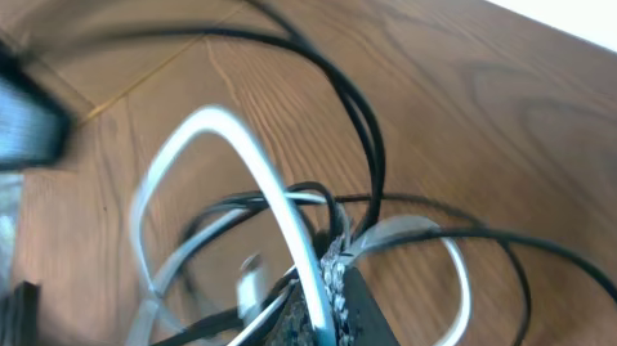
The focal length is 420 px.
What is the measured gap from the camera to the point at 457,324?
0.333 meters

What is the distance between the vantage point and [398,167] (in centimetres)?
44.5

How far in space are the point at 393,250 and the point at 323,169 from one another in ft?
0.458

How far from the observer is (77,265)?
0.603 metres

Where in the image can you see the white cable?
(260, 173)

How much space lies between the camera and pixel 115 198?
65.8 cm

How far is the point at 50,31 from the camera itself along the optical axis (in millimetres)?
749

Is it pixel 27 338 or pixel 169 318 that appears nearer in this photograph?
pixel 169 318

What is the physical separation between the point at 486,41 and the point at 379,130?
170 mm

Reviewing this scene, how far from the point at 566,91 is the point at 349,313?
42.8 cm

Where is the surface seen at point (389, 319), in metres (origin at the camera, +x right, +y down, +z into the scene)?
(0.070, 0.126, 0.361)

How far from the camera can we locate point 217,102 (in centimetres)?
68.5

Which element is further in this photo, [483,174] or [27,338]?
[27,338]

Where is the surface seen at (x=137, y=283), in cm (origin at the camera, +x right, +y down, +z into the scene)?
(-21.2, 13.7, 52.8)

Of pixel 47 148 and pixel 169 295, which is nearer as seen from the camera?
pixel 47 148

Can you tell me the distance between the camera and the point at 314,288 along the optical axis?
8.2cm

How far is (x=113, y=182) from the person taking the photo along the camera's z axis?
68.7 cm
